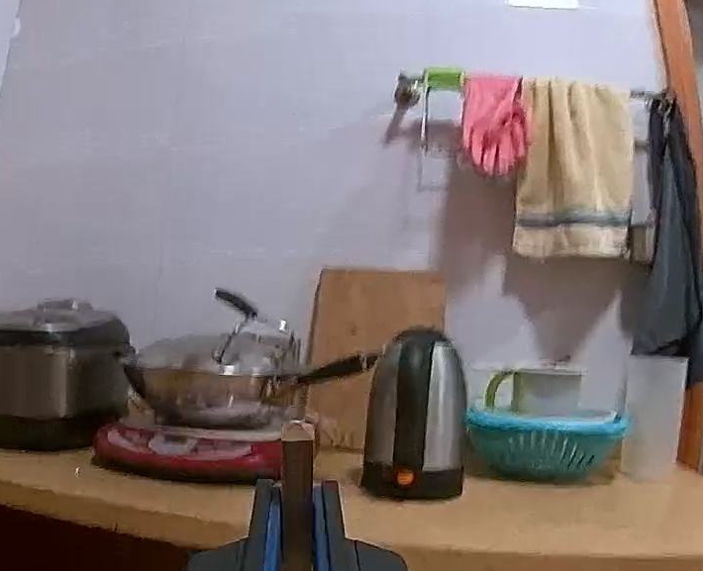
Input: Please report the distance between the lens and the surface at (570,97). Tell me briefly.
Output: Looks like 1.107 metres.
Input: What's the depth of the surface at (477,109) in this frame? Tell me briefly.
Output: Approximately 1.115 metres.
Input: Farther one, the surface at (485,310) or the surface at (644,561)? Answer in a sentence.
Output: The surface at (485,310) is deeper.
